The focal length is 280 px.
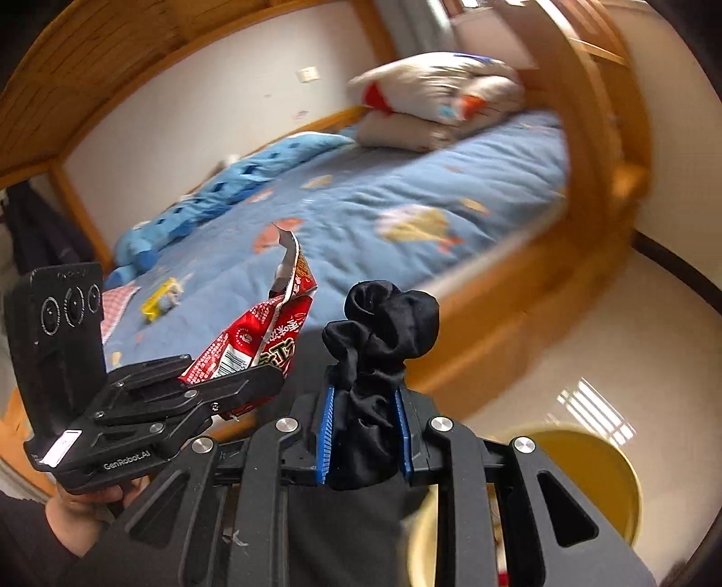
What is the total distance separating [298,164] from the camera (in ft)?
4.00

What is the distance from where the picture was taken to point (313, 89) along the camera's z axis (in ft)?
3.96

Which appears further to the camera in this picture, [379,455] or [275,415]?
[275,415]

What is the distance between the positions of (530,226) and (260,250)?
538mm

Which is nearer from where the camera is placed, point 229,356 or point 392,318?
point 392,318

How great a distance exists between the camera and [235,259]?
614mm

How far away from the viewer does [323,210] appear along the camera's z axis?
61.0 cm

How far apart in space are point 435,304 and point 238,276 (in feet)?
1.58

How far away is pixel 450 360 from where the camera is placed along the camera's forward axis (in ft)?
1.34

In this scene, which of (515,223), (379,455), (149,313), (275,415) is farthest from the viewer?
(149,313)

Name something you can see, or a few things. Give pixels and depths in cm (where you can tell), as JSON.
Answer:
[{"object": "yellow drink carton", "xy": [160, 303], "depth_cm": 53.3}, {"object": "yellow bin", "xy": [605, 474]}, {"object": "wrapper", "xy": [266, 334], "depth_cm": 14.7}, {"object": "bunched black cloth", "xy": [384, 325], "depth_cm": 10.6}]

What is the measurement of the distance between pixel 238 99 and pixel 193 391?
5.266ft

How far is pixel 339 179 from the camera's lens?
814 millimetres

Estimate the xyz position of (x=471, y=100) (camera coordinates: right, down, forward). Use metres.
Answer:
(0.318, -0.574, 0.582)

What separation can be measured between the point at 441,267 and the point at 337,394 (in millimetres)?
302

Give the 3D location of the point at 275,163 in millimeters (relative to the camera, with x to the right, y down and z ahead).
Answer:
(-406, -678, 1181)

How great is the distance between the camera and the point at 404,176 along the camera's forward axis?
1.819 feet

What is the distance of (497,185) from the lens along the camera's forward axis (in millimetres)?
405
